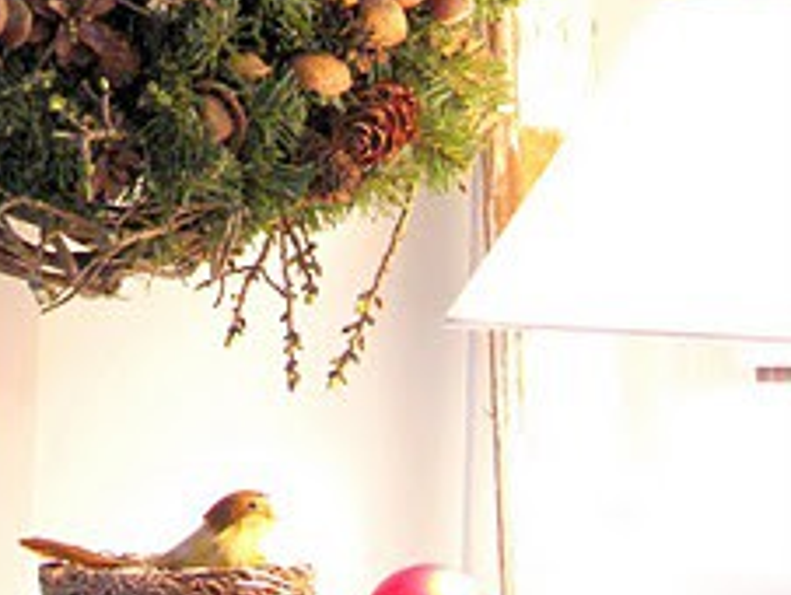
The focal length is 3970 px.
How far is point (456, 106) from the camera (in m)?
1.743
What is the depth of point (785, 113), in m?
1.656
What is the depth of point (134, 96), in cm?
164.6
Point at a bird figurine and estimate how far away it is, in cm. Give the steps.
Location: (194, 547)
Opposite edges: (29, 551), (271, 523)
Size in the image = √((271 − 29)² + (551 − 523)²) = 244 px
True size ≈ 10.0 cm
Depth = focal length × true size / size in the image = 3970 × 10.0 / 244 = 162.7 cm
